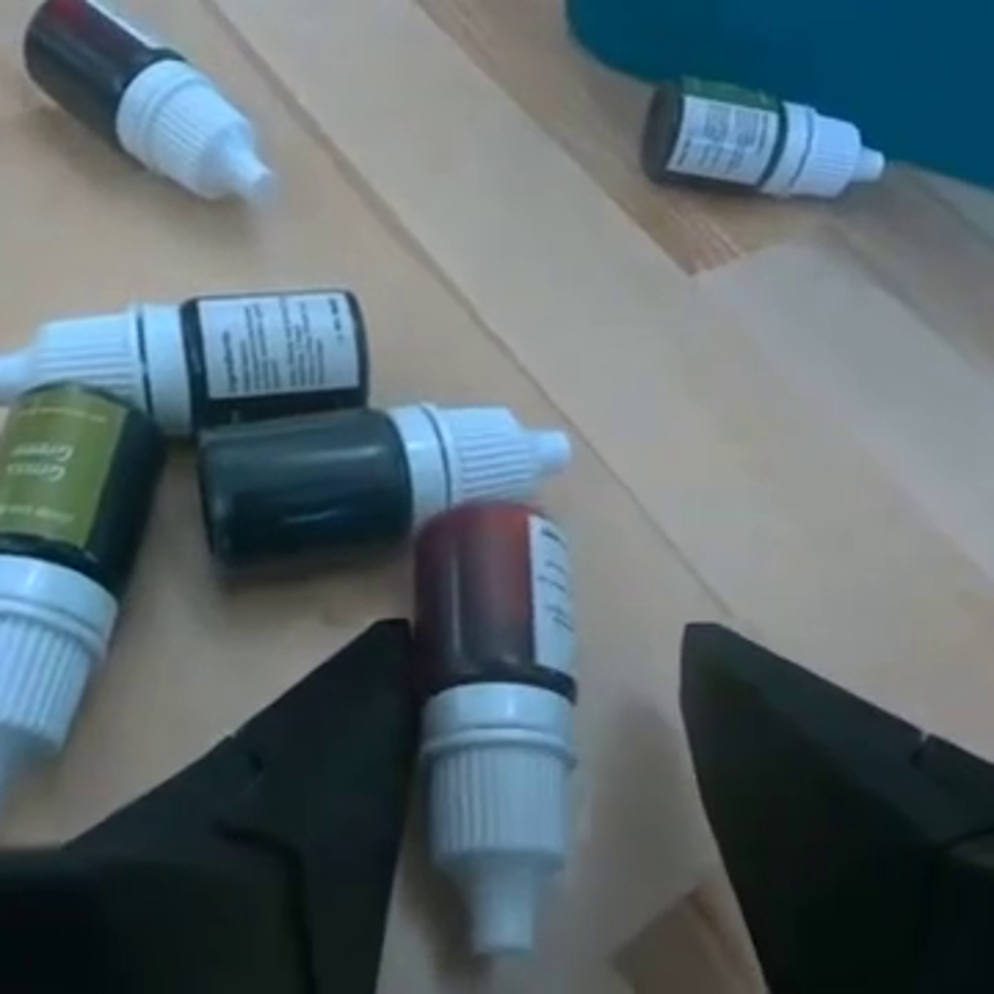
For the red food coloring bottle at x=492, y=688 versus the printed label at x=285, y=346 in the camera frame, the vertical direction is down.
Compared with the printed label at x=285, y=346, the red food coloring bottle at x=492, y=688 sits to the right in the photo.
